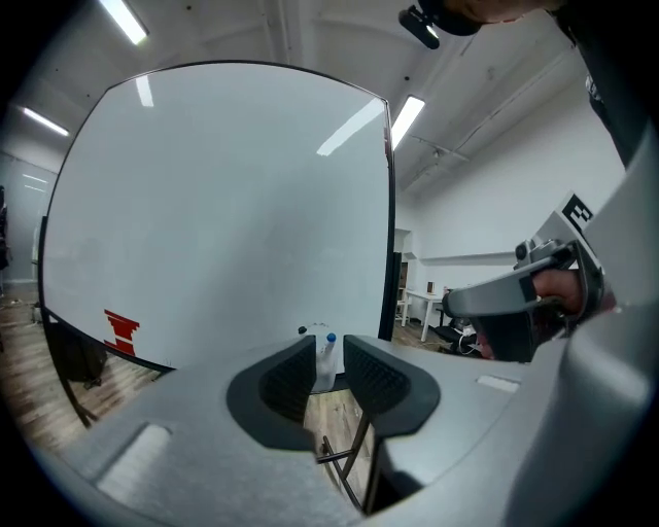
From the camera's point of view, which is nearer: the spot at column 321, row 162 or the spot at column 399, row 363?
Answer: the spot at column 399, row 363
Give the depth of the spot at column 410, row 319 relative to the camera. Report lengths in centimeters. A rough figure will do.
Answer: roughly 318 centimetres
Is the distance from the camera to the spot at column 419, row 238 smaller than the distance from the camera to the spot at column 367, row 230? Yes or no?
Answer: no
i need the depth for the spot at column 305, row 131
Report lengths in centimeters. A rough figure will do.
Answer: roughly 31 centimetres
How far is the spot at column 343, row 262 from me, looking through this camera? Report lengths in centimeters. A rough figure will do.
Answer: roughly 34 centimetres
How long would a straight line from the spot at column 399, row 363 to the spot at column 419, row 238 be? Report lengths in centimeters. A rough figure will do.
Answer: roughly 388 centimetres
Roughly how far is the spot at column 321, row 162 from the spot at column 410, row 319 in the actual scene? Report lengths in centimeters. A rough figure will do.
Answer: roughly 377 centimetres
